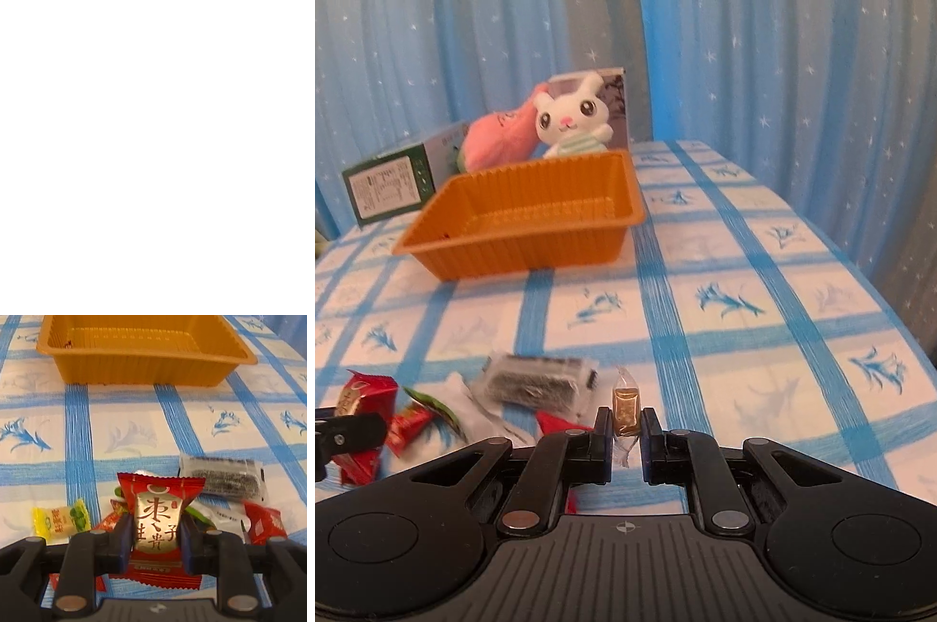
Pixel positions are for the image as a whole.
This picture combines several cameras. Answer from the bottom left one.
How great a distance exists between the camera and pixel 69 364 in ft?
1.022

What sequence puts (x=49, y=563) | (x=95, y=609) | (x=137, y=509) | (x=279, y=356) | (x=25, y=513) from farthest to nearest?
(x=279, y=356), (x=25, y=513), (x=137, y=509), (x=49, y=563), (x=95, y=609)

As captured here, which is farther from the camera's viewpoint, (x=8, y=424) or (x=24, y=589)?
(x=8, y=424)

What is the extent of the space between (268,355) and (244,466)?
0.335 metres

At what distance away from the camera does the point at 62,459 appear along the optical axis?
0.273m

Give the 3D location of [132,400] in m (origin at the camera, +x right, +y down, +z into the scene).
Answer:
(-0.026, -0.082, 0.347)

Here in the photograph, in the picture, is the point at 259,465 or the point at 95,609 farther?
the point at 259,465

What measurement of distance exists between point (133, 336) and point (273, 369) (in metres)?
0.252

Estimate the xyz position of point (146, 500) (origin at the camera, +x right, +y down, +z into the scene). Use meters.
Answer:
(-0.003, 0.017, 0.153)

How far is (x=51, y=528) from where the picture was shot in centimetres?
21.5

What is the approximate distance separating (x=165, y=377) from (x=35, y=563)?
0.321m

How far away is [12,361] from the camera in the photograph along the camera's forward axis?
1.195 feet

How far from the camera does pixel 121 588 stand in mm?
205

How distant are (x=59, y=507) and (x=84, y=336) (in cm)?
30.6

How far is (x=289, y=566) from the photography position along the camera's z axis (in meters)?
0.075

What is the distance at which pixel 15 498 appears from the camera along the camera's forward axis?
0.777 ft

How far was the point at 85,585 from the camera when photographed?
0.227 ft

